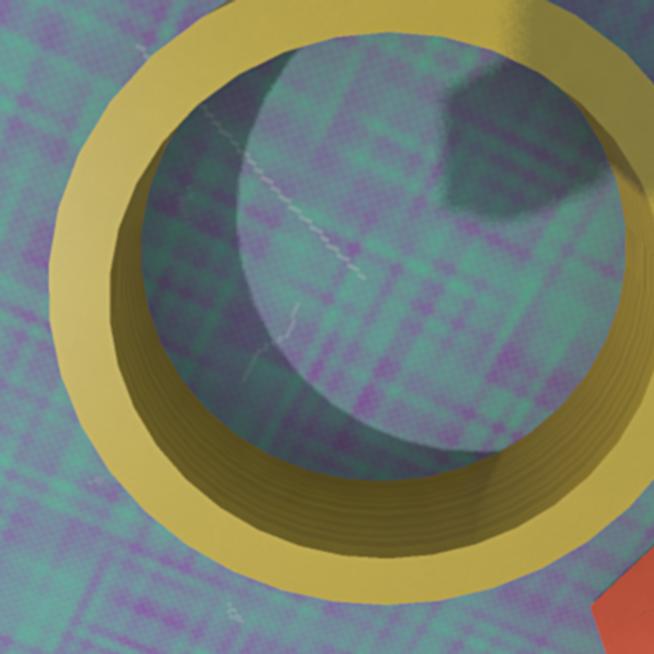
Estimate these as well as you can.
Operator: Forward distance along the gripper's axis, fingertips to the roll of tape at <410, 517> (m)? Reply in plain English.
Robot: Projected onto the approach axis, the distance from the fingertips to the roll of tape at <410, 517> comes to 0.071 m.
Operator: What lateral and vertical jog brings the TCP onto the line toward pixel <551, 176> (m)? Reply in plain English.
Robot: Pointing the fingers straight at pixel <551, 176> calls for a shift of 0.028 m to the right and 0.024 m up.
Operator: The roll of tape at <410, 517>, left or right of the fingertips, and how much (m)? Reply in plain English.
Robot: For the fingers to line up with the roll of tape at <410, 517>, the hand should shift 0.007 m to the right.
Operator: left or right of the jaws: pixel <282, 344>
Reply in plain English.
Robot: To grasp pixel <282, 344>, the jaws have to slide left.
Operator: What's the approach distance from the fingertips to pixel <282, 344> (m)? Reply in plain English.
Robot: Counting only the direction the gripper points, pixel <282, 344> is ahead of the jaw tips by 0.083 m.
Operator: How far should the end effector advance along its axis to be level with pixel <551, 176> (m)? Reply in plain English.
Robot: Along the tool axis, pixel <551, 176> sits beyond the tool tip by 0.083 m.
